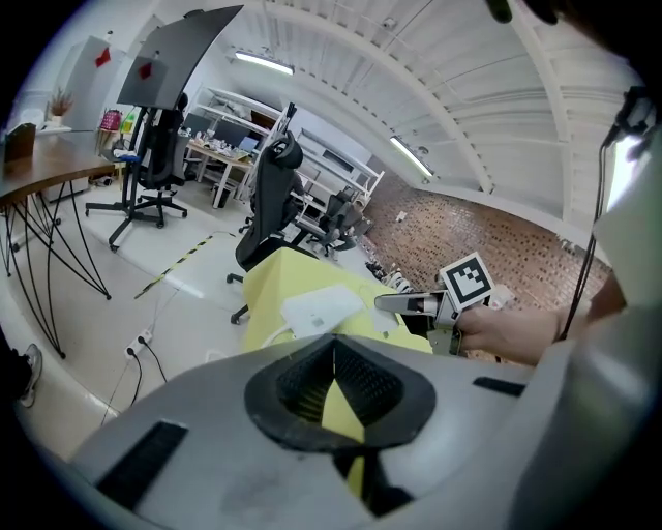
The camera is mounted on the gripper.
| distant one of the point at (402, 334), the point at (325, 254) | the point at (325, 254) |
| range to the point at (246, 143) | 1.9 m |
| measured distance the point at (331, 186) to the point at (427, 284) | 3.7 m |
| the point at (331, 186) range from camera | 4.4 m |
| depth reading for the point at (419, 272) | 2.9 m |
